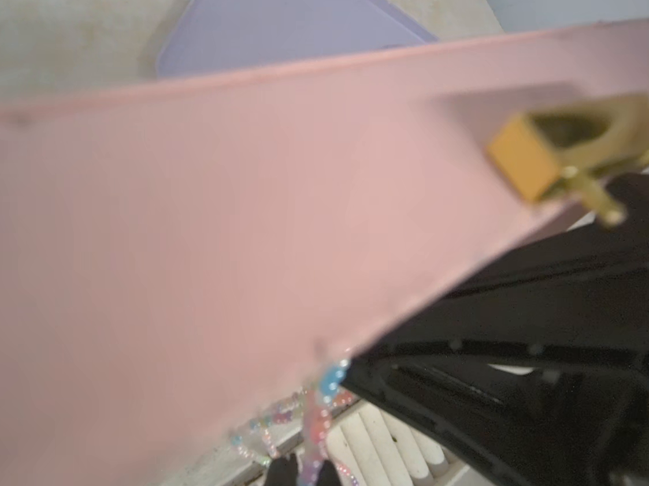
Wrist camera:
- Depth to the spot at (x=434, y=7), please. Give it in cm. Return JSON.
- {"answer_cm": 54.7}
- Could you tell me how far apart the spot at (x=365, y=427) and the spot at (x=647, y=246) really are? Give it in cm. Return JSON.
- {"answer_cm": 17.1}
- Depth reading at the spot at (x=647, y=246)? Give it in cm. Return JSON.
- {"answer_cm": 8.3}
- From the camera's point of view, how much farther is the spot at (x=83, y=73) than the spot at (x=365, y=427)? Give it in cm. Return JSON.
- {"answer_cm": 4.9}
- Less than 5cm between the lens and the spot at (x=516, y=462)? Return JSON.
- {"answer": false}
- How far is the spot at (x=352, y=437) from me, looking through this camera? Give it in cm. Return JSON.
- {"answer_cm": 21.3}
